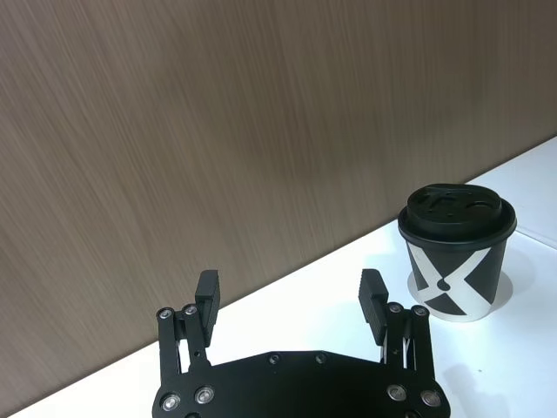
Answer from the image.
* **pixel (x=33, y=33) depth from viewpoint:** 0.265 m
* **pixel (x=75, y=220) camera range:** 0.323 m
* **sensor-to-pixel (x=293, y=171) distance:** 0.406 m
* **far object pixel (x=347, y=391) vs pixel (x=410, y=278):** Pixel (x=410, y=278)
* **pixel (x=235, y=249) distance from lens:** 0.405 m
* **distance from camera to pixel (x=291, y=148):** 0.397 m
